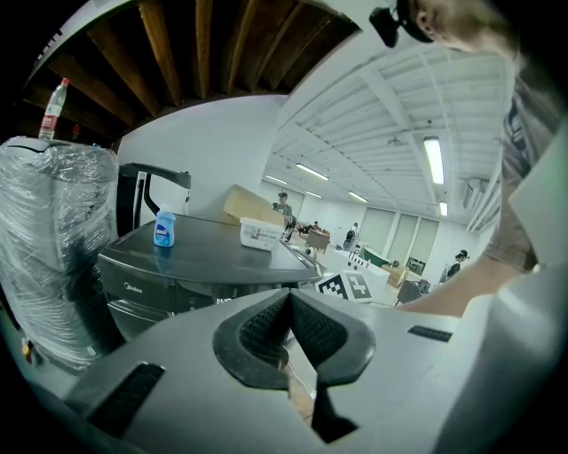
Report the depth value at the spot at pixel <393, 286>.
Around 299.0 centimetres.
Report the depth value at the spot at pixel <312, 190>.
Around 543.7 centimetres.
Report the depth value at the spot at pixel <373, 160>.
Around 245.6 centimetres.
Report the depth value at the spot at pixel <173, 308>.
Around 20.4 centimetres.
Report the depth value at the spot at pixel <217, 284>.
Around 24.3 centimetres.
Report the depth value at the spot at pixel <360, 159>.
Around 261.6 centimetres.
